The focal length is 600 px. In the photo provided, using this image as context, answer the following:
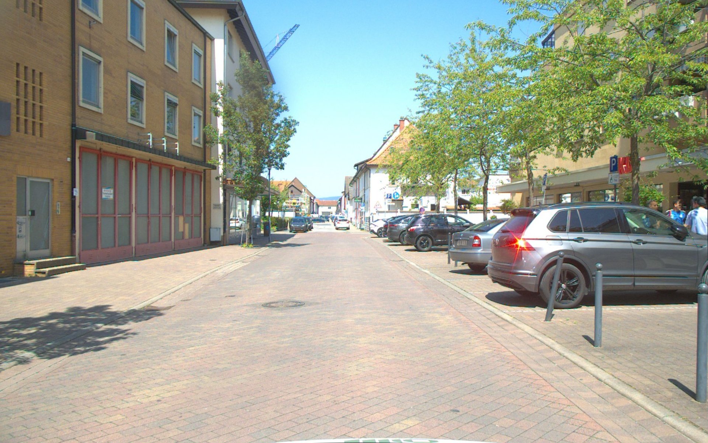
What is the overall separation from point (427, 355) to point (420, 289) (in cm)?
637

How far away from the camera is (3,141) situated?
1443 centimetres

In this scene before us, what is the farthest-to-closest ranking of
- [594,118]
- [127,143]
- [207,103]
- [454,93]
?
1. [207,103]
2. [454,93]
3. [127,143]
4. [594,118]

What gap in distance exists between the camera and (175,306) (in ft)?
36.4

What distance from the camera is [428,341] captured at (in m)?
7.41

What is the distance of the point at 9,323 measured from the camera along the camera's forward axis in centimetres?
912

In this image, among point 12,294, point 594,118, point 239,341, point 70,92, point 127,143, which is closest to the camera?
point 239,341

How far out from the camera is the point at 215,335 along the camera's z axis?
8.17 meters

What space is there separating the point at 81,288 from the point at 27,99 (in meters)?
5.52

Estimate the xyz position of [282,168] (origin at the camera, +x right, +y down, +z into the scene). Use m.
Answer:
(-4.07, -2.49, 31.29)

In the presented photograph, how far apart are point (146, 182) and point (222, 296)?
11.8 meters

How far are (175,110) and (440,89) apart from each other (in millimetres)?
13810

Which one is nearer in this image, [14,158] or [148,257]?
[14,158]

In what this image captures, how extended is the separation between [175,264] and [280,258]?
539cm

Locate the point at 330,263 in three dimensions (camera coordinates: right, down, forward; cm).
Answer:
(-100, 144, 2006)

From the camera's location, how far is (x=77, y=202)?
17717 millimetres

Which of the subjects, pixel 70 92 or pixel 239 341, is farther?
pixel 70 92

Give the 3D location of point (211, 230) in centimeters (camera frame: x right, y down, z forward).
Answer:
(-757, 59, 3028)

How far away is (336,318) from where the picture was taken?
923 cm

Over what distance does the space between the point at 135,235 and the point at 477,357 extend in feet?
58.6

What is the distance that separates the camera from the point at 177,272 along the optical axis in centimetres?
1660

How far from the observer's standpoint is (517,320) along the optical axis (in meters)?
8.61

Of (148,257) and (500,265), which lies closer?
(500,265)
